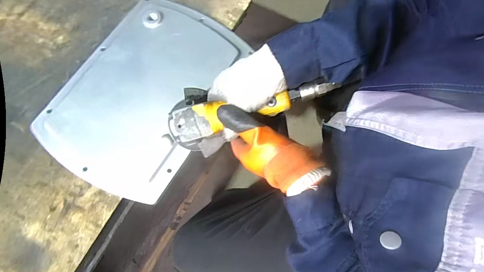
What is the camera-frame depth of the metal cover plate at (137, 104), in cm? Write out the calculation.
Edge pixels: (199, 12), (82, 179)
Actual span parallel to the image plane ≈ 37.4 cm
Apparent span = √((199 - 82)² + (179 - 12)²) = 204 px
Focal length ≈ 250 px
Depth = focal length × actual span / apparent span = 250 × 37.4 / 204 = 45.8 cm
